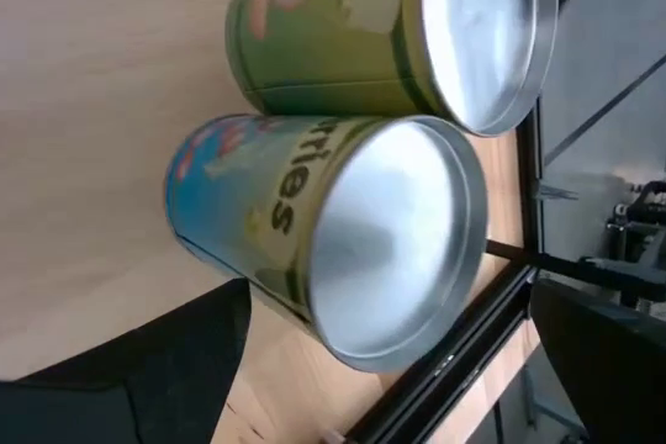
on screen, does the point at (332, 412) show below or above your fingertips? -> Below
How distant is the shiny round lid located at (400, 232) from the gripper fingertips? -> About 1.7 cm
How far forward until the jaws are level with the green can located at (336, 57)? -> About 3.4 cm
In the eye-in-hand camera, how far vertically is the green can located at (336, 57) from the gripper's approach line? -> Up 6.1 cm
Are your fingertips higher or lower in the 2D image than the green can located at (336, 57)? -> Lower
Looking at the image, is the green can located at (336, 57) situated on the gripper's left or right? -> Left
